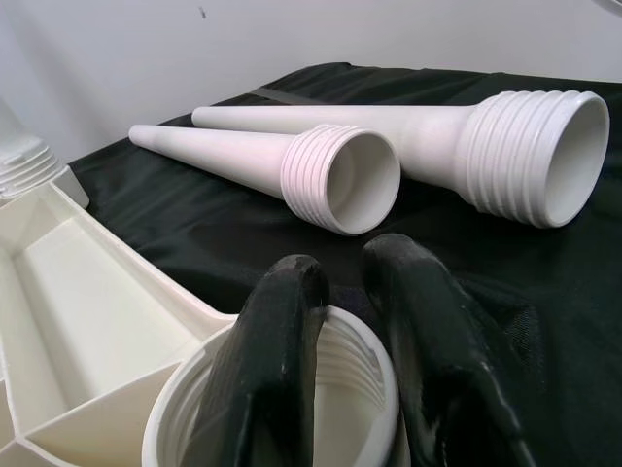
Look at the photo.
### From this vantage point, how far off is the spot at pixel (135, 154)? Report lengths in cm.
46.7 cm

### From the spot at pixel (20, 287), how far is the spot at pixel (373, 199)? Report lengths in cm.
25.1 cm

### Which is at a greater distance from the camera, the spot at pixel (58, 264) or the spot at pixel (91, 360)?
the spot at pixel (58, 264)

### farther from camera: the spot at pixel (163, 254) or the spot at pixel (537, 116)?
the spot at pixel (163, 254)

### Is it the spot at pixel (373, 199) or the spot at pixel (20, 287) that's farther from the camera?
the spot at pixel (20, 287)

